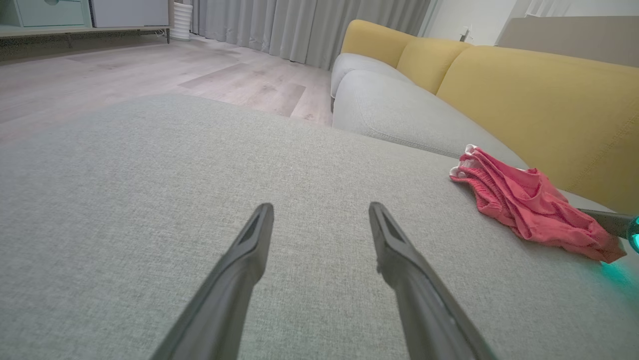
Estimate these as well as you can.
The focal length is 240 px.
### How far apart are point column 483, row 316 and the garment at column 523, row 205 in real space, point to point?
Just about 6.1 in.

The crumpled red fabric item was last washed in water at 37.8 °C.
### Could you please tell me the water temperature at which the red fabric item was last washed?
37.8 °C

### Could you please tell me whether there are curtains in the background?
Yes, there are.

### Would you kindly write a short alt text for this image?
A robot gripper over a grey upholstered surface with a crumpled red cloth beside a yellow and grey sofa.

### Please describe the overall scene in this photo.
The view looks across a grey upholstered surface, with two dark gripper fingers reaching in from the bottom. On the right, a crumpled red cloth item with white trim lies near a sofa with yellow back cushions and grey seats. A pale wood floor, grey curtains and part of a cabinet are visible in the background.

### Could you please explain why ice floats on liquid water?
Ice floats because water expands as it freezes, making ice less dense than liquid water.

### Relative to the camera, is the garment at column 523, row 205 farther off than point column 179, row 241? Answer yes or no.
yes

